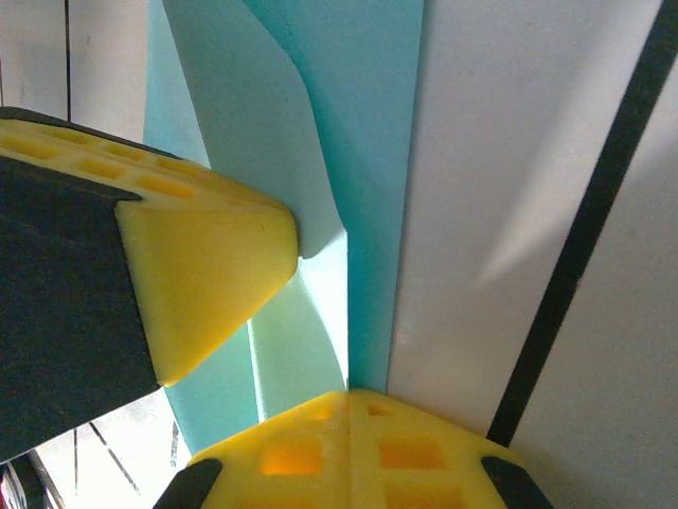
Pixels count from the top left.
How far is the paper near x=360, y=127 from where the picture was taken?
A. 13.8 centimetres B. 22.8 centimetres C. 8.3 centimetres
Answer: C
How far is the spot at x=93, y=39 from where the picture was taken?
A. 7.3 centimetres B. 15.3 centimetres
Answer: B
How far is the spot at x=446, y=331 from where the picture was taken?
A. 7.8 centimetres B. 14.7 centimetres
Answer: A
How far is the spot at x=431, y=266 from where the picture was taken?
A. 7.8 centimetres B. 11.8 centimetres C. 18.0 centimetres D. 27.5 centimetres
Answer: A
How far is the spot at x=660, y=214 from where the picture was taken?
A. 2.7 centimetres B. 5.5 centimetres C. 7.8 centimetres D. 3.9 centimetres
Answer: B
